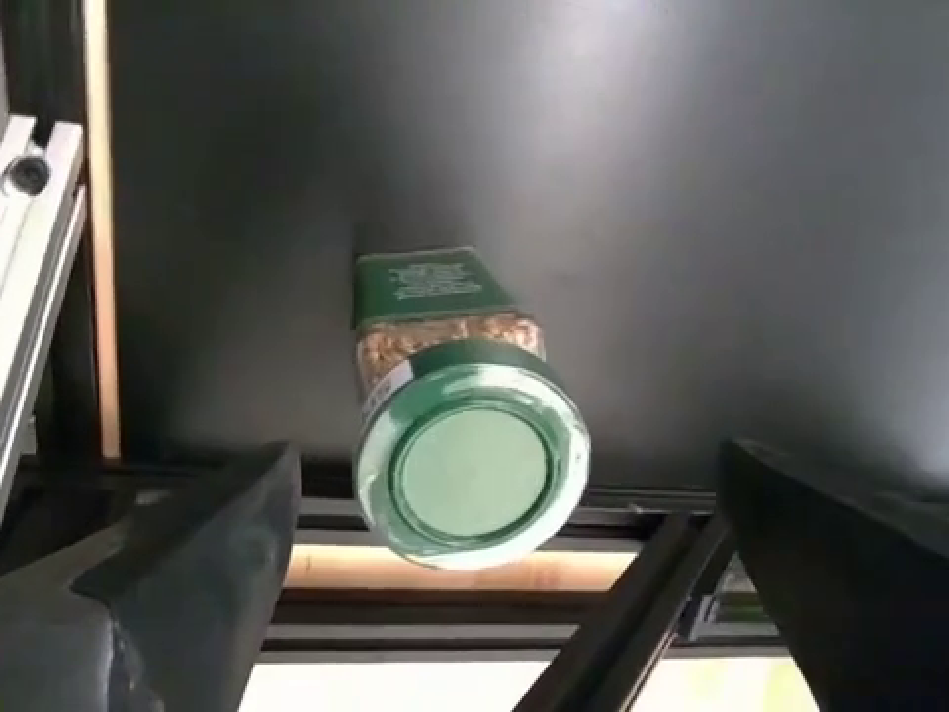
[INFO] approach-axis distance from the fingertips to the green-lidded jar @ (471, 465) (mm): 8
